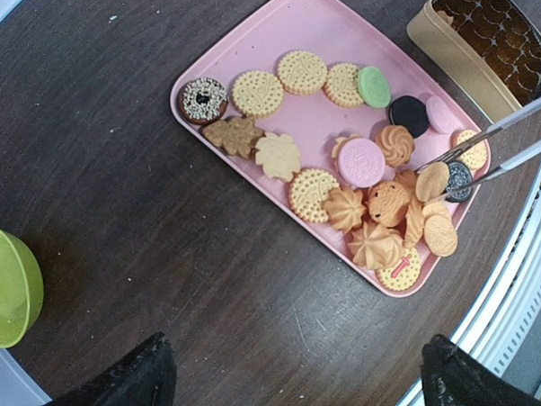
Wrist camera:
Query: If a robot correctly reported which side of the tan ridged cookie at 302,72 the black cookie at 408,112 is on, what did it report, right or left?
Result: right
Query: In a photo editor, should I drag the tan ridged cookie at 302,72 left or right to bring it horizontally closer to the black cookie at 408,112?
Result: right
